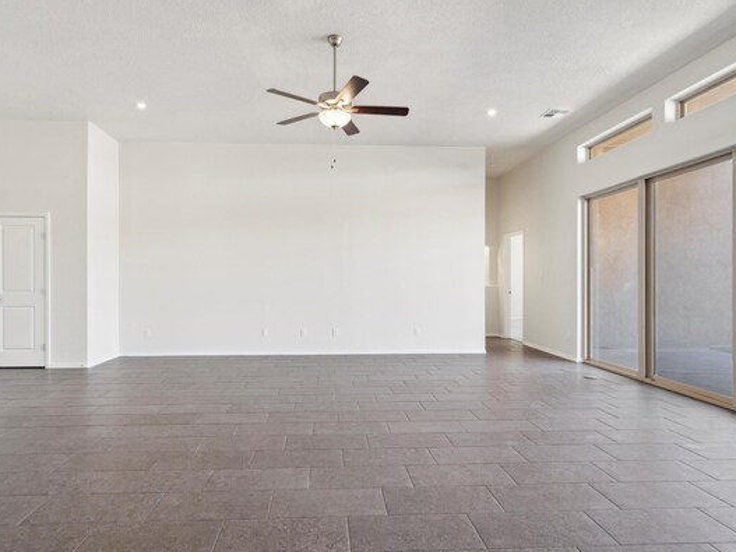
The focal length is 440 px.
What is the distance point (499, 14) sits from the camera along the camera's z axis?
3.74m

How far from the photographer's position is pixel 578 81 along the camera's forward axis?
16.7ft

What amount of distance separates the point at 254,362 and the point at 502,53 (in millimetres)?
5009

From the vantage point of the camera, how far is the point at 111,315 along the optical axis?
21.9 ft

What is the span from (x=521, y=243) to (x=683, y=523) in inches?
299

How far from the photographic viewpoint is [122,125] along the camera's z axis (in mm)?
6182

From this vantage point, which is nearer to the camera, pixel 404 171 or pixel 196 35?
pixel 196 35

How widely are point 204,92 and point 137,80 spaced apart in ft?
2.35

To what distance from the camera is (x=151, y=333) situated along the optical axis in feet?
22.9

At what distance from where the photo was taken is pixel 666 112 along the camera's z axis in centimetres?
503

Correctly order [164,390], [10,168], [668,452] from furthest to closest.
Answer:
[10,168] → [164,390] → [668,452]

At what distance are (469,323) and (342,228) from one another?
105 inches

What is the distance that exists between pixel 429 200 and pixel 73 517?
641 cm

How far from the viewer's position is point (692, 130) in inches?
185

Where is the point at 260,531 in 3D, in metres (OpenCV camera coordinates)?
(-0.53, 1.24, 2.10)

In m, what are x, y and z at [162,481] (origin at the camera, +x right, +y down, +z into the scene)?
(-1.25, 1.25, 2.60)

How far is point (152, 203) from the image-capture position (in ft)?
23.0

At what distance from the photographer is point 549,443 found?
3.33 m

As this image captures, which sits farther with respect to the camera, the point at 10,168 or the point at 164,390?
the point at 10,168

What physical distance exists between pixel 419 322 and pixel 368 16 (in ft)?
15.8

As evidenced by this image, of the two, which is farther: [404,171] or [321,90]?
[404,171]

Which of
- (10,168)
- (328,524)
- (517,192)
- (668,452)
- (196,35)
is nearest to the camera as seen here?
(328,524)

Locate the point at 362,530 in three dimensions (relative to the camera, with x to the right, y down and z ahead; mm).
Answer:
(-30, 1243, 2127)
